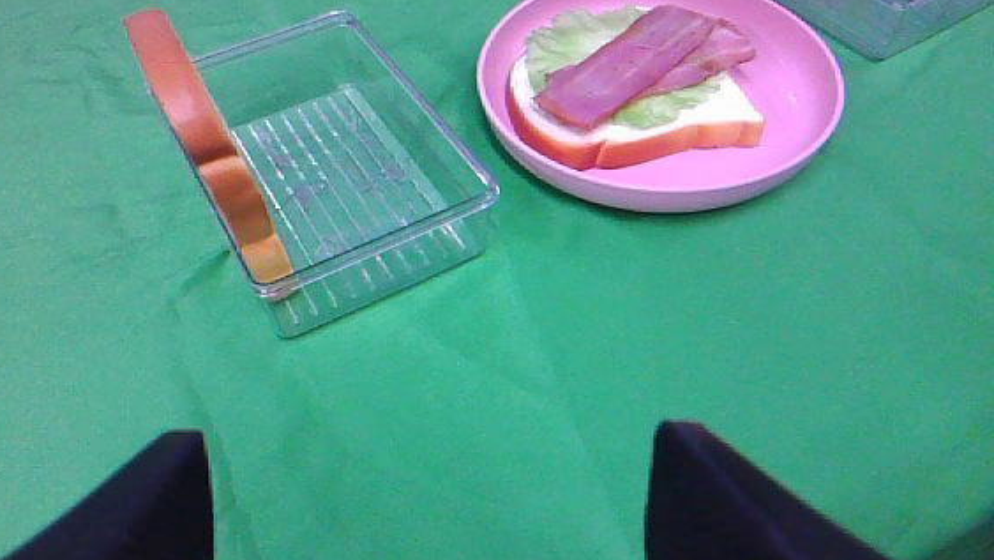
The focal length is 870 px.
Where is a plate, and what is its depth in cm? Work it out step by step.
Location: (791, 80)
Edges: (479, 90), (843, 90)
Size in pixels = 843 − 479 = 364 px
Actual size ≈ 20.7 cm
Depth = focal length × actual size ÷ size in pixels = 870 × 20.7 ÷ 364 = 49.5 cm
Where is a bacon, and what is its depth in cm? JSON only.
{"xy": [583, 92], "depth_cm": 50.2}
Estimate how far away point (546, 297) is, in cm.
45.2
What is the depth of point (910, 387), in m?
0.406
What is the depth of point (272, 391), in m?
0.422
